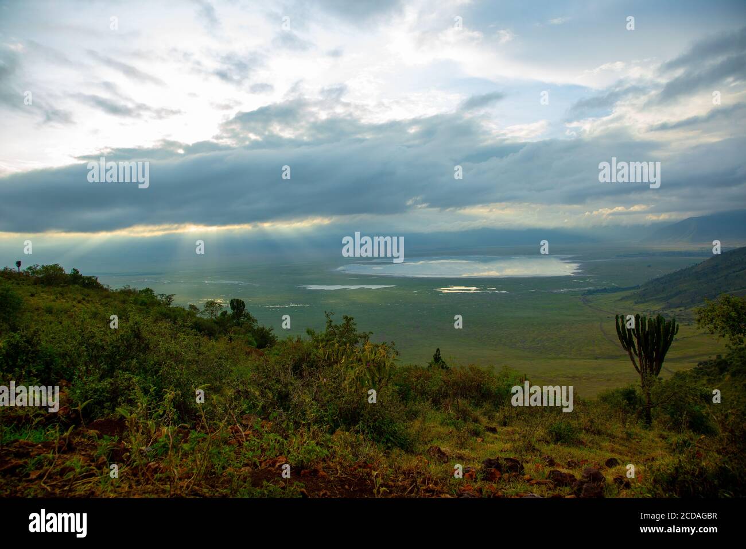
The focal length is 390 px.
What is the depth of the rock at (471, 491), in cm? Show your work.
Opposite edges: (459, 490), (481, 491)
Real size ≈ 22.4 cm
Size in the image = √((481 − 459)² + (491 − 490)²) = 22 px
Distance from the camera = focal length × real size ÷ size in the image = 390 × 22.4 ÷ 22 = 397.1 cm
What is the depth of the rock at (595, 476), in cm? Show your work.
Opposite edges: (581, 474), (605, 478)
Real size ≈ 28.9 cm
Size in the image = √((605 − 581)² + (478 − 474)²) = 24 px
Distance from the camera = focal length × real size ÷ size in the image = 390 × 28.9 ÷ 24 = 469.6 cm
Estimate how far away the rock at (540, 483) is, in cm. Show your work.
Opposite edges: (528, 481), (553, 483)
Real size ≈ 29.1 cm
Size in the image = √((553 − 528)² + (483 − 481)²) = 25 px
Distance from the camera = focal length × real size ÷ size in the image = 390 × 29.1 ÷ 25 = 454.0 cm
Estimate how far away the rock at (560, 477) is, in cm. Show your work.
Opposite edges: (547, 474), (575, 481)
Real size ≈ 36.4 cm
Size in the image = √((575 − 547)² + (481 − 474)²) = 29 px
Distance from the camera = focal length × real size ÷ size in the image = 390 × 36.4 ÷ 29 = 489.5 cm
